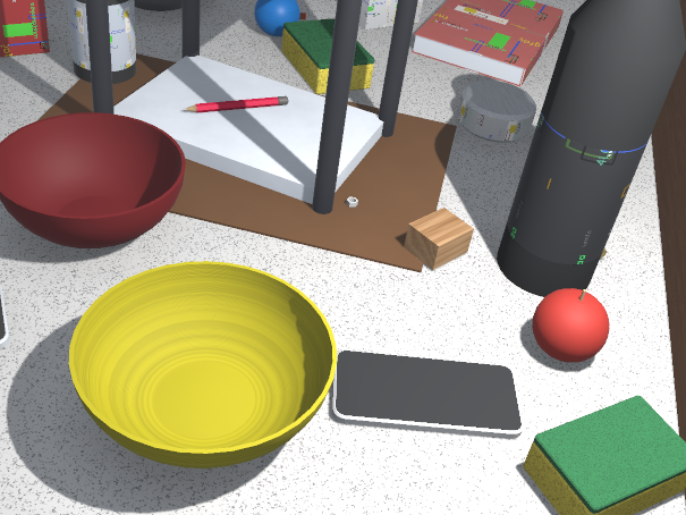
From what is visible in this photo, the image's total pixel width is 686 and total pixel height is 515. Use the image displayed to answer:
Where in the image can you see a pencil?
(238,104)

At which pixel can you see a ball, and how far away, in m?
(276, 11), 1.038 m

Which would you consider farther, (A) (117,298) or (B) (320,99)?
(B) (320,99)

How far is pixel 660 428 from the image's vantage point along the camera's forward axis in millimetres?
601

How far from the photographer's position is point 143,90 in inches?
35.41

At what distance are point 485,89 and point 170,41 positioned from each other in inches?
15.03

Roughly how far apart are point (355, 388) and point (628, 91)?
296mm

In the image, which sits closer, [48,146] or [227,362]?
[227,362]

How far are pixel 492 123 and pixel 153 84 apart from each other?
1.202ft

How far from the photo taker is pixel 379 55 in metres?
1.08

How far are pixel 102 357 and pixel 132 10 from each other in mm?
454

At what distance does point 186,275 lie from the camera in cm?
64.6

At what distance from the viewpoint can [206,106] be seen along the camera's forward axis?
87.5 centimetres

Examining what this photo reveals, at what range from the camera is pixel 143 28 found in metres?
1.05

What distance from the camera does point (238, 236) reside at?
76.5cm

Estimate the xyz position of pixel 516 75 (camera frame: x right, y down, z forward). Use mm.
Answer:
(215, -225, 1054)

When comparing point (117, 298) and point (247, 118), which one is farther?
point (247, 118)

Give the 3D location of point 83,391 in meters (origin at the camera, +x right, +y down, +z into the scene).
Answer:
(-0.168, 0.087, 0.556)

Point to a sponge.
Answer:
(315,52)

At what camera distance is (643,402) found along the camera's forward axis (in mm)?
619
